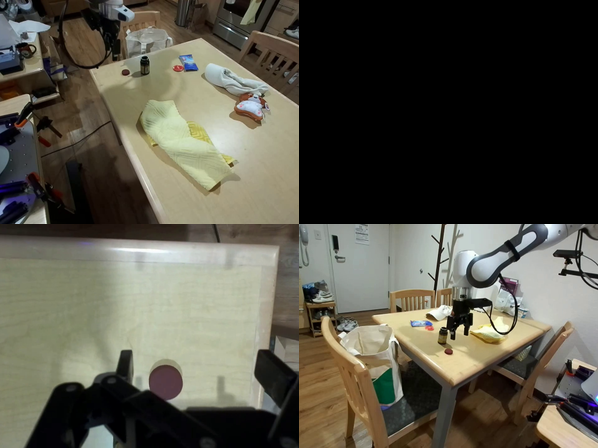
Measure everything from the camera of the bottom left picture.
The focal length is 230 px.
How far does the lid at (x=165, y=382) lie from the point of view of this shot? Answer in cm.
26cm.
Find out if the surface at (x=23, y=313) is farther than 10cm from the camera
Yes.
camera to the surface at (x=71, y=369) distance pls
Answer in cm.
27cm.
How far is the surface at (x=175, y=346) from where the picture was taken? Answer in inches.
11in.
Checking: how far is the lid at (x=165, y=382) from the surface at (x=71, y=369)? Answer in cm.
11cm.
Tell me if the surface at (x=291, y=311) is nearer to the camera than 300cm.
Yes.
